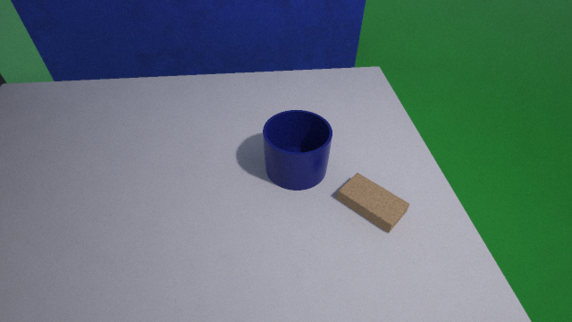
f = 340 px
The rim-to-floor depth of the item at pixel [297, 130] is 75mm.
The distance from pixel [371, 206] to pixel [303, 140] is 166mm.
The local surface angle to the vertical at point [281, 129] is 1°.
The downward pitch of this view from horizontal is 45°.
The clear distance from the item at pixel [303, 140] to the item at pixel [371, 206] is 38mm.
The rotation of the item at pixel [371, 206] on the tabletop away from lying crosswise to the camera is 43°.
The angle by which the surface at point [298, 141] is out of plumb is 2°.
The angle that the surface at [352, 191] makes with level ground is 0°.
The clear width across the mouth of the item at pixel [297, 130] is 95mm.
